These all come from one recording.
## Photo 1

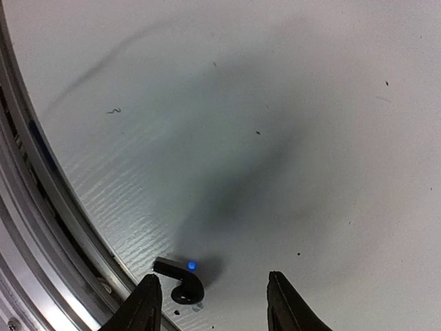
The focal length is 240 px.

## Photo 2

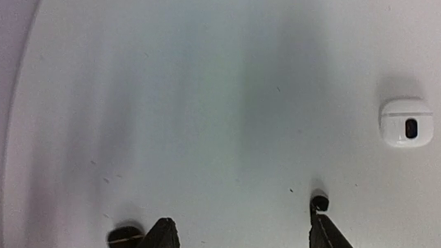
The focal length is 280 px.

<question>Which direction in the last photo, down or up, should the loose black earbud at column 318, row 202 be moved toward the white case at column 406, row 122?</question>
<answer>up</answer>
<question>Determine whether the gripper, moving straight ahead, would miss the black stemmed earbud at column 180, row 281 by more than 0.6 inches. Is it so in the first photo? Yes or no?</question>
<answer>yes</answer>
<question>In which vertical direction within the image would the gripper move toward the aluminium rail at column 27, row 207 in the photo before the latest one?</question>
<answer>up</answer>
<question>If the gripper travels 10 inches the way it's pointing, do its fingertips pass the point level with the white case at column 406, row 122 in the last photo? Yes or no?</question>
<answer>yes</answer>
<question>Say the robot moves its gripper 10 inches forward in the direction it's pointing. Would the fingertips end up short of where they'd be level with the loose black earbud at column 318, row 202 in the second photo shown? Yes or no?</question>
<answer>no</answer>
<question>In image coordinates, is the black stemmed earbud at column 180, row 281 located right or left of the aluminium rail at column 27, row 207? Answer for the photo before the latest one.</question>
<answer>right</answer>
